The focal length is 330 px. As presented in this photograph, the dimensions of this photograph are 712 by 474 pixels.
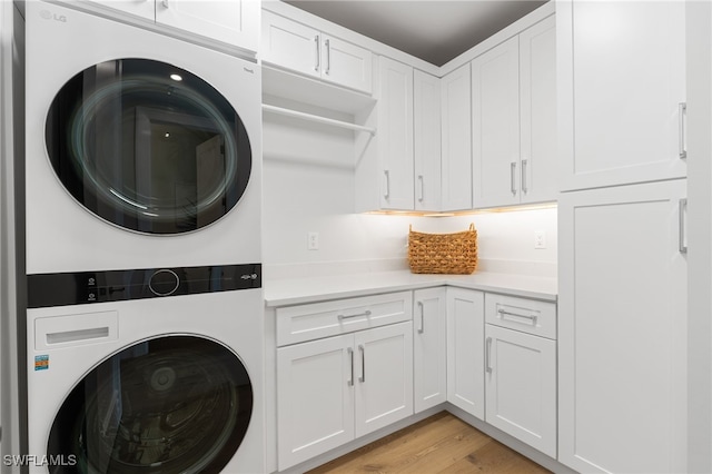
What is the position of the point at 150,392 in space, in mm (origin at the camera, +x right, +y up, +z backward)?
(-678, -513, -1098)

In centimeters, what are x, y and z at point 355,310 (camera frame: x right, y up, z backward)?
(0, -38, -173)

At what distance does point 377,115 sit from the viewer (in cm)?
215

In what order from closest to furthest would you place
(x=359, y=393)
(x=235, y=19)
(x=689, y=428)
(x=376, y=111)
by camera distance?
(x=689, y=428), (x=235, y=19), (x=359, y=393), (x=376, y=111)

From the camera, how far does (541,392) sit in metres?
1.62

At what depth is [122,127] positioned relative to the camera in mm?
1049

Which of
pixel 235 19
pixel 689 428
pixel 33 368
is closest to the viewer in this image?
pixel 689 428

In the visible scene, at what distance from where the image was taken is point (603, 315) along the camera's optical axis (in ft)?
4.56

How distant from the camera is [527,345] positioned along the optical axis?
65.9 inches

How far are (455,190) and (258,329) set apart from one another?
1.67m

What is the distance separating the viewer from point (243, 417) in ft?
4.15

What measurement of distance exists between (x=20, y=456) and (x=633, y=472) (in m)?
2.17

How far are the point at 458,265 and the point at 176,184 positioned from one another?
1.87 m

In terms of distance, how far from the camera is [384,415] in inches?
71.9

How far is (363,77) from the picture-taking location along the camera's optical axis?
206 centimetres

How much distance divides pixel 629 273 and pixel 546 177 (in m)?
0.72

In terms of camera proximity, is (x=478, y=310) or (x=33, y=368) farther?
(x=478, y=310)

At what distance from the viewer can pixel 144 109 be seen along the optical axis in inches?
42.4

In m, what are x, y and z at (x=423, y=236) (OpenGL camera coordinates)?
(0.50, 0.00, -2.48)

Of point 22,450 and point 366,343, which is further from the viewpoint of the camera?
point 366,343

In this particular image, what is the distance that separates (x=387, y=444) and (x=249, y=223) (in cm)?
149

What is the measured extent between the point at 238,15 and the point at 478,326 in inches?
75.0
